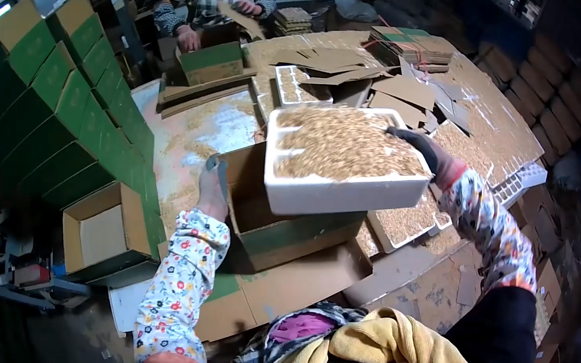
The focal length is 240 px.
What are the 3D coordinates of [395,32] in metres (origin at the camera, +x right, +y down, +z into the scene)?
(0.558, -0.808, 1.036)

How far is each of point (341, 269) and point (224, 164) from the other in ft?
1.152

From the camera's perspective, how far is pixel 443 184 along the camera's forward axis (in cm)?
33.8

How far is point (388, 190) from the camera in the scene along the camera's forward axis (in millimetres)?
320

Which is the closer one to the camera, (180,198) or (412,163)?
(412,163)

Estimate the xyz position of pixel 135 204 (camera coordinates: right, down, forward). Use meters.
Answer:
(-0.388, 0.053, 0.520)

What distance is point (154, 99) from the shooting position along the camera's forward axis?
1.017 metres

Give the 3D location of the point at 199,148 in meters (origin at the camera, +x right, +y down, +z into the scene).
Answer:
(-0.340, -0.126, 0.868)

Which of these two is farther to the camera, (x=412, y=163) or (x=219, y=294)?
(x=219, y=294)

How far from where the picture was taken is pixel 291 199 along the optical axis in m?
0.324

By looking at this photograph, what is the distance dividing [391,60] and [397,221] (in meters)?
0.791

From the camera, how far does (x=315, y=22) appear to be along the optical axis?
253.1cm

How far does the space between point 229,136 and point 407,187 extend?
2.404 feet

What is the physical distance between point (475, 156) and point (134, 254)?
3.309ft

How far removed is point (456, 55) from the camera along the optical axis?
1.295 m

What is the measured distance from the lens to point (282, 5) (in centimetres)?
209.8

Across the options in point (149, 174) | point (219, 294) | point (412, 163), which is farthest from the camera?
point (149, 174)

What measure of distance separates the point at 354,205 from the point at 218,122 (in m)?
0.758

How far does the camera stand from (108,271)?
0.460 metres

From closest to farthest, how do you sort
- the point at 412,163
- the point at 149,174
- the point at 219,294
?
1. the point at 412,163
2. the point at 219,294
3. the point at 149,174

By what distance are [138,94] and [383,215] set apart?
1.249 meters

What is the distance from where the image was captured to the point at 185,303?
0.278 m
